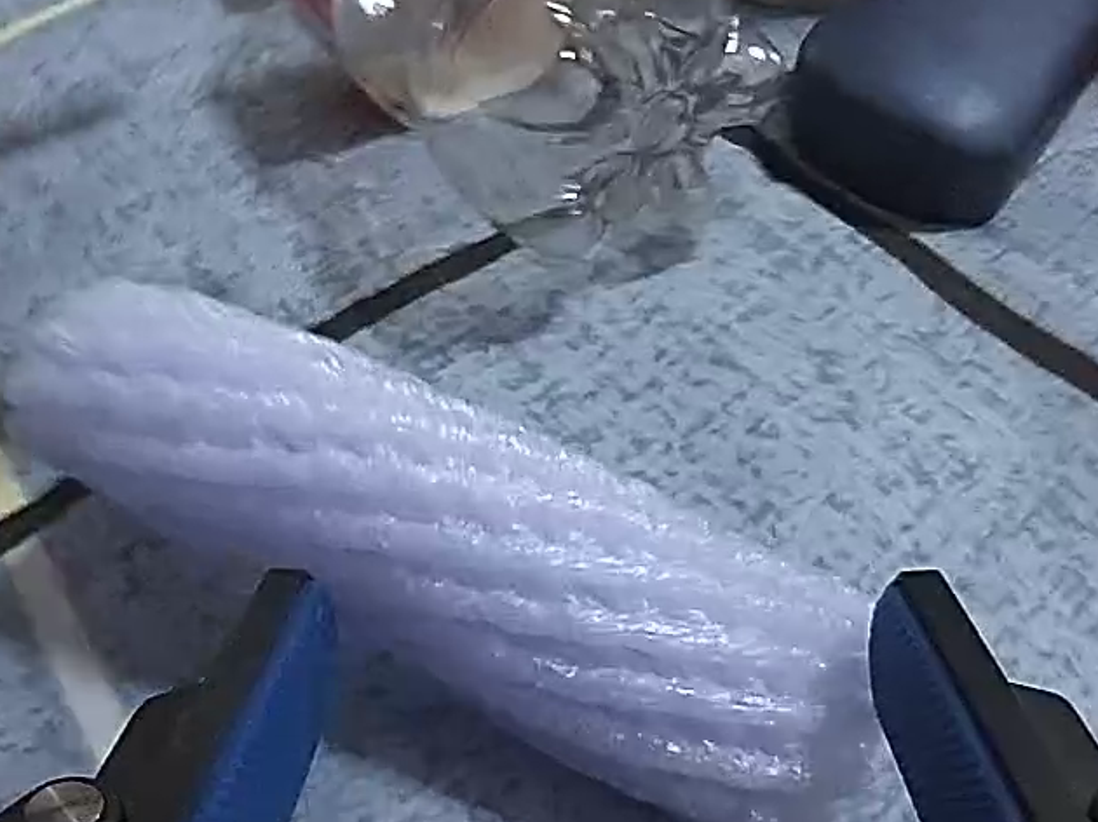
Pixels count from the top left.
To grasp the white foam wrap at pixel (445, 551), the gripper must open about 3.3 cm.
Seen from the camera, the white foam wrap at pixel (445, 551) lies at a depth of 12.4 cm.
